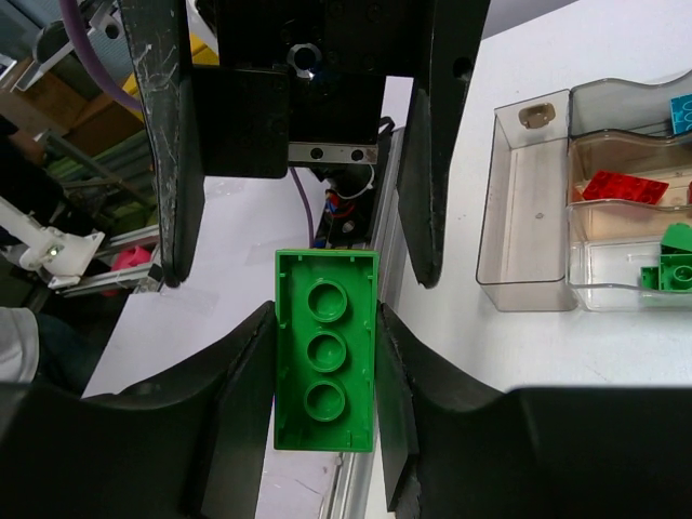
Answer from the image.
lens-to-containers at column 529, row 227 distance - 0.457 metres
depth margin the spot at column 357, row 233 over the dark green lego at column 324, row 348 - 0.452 metres
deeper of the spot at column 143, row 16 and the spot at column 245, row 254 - the spot at column 245, row 254
